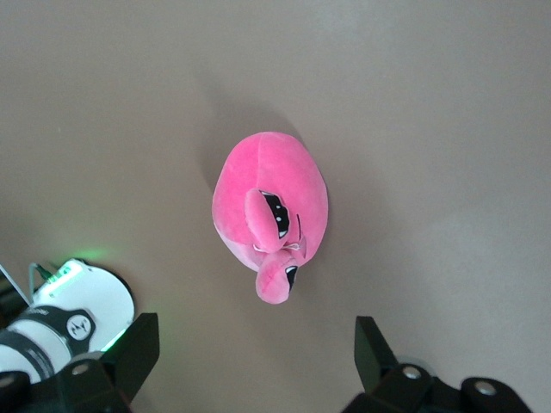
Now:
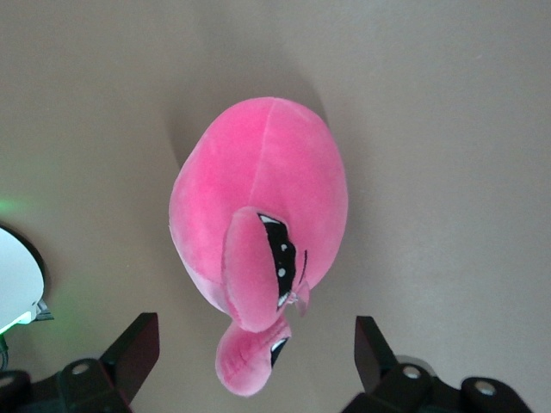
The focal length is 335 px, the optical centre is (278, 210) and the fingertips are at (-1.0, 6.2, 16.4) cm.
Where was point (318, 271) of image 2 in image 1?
[312, 230]
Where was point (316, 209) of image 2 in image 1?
[298, 188]
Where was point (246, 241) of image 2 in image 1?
[253, 201]
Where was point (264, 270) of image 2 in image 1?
[266, 215]
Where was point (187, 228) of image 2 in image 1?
[225, 217]
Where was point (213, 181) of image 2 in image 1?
[234, 185]
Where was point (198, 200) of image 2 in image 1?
[228, 199]
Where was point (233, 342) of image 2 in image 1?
[263, 270]
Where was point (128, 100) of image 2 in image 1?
[173, 157]
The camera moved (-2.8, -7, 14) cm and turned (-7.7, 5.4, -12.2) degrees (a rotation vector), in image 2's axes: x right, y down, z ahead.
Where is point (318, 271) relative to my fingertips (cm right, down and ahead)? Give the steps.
In image 1: (312, 230)
Lens distortion: small
Without the rotation = (312, 230) rotated by (7.7, -5.4, 12.2) degrees = (280, 189)
Parallax in y = 189 - 271 = -82 px
Pixels from centre = 189 - 210 = -21 px
Depth = (focal length * move down - pixels from centre * move ahead) / parallax = (335 * (-7) - (-21) * 14) / (-82) = (-2345 - (-294)) / (-82) = -2051 / (-82) = 25.0 cm
Right of the camera = (x - centre x) * depth / focal length = (318 - 278) * 25.0 / 335 = 3.0 cm
Down from the camera = (y - centre y) * depth / focal length = (271 - 210) * 25.0 / 335 = 4.6 cm
Offset = (right, down, depth) - fingertips = (3.0, 4.6, 25.0) - (-1.0, 6.2, 16.4) = (4.0, -1.6, 8.6) cm
Between the fingers? no
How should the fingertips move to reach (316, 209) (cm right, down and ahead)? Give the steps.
In image 1: (298, 188)
Lens distortion: small
Without the rotation = (298, 188) rotated by (7.7, -5.4, 12.2) degrees = (276, 144)
Parallax in y = 144 - 209 = -65 px
Pixels from centre = 144 - 210 = -66 px
Depth = (focal length * move down - pixels from centre * move ahead) / parallax = (335 * (-7) - (-66) * 14) / (-65) = (-2345 - (-924)) / (-65) = -1421 / (-65) = 21.9 cm
Right of the camera = (x - centre x) * depth / focal length = (316 - 278) * 21.9 / 335 = 2.5 cm
Down from the camera = (y - centre y) * depth / focal length = (209 - 210) * 21.9 / 335 = -0.1 cm
Offset = (right, down, depth) - fingertips = (2.5, -0.1, 21.9) - (-1.0, 6.2, 16.4) = (3.5, -6.3, 5.5) cm
Between the fingers? no
